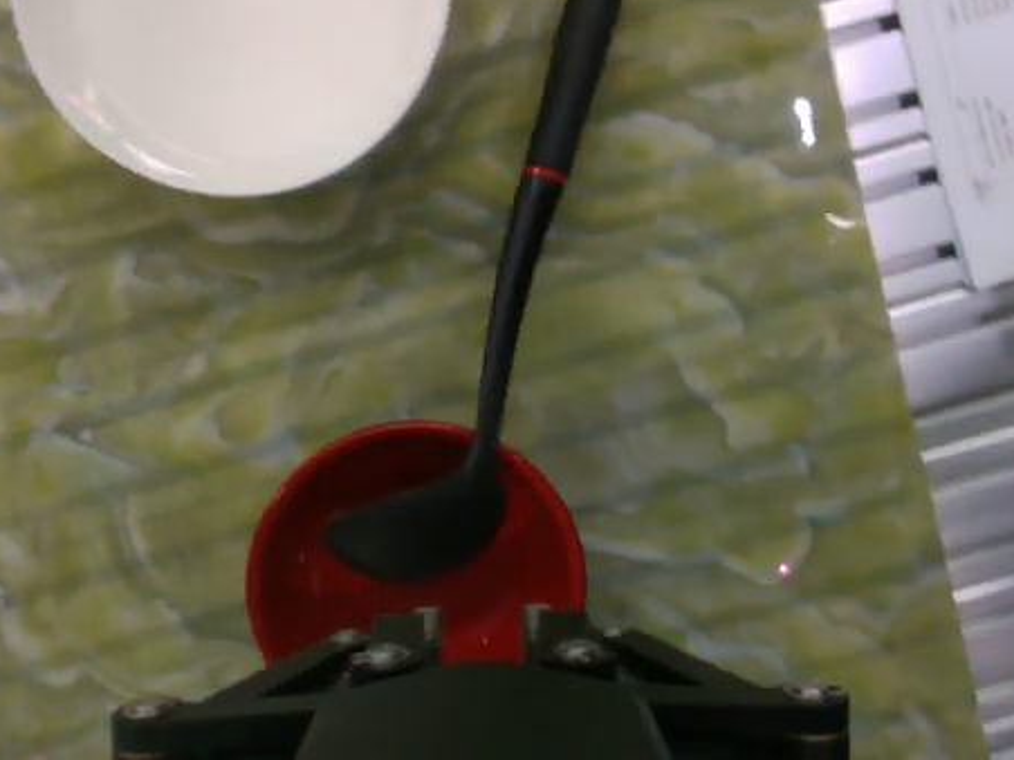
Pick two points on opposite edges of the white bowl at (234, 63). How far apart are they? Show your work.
Actual span: about 16.4 cm
Opposite edges: (37, 73), (427, 73)
Span in the image = 427 - 37 = 390 px
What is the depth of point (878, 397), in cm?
53.1
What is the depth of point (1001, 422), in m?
0.535
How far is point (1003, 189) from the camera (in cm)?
51.8
